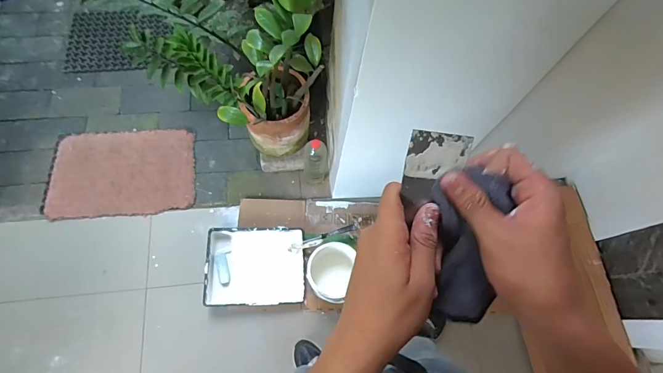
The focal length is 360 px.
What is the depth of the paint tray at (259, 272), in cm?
133.4
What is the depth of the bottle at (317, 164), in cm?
138.6
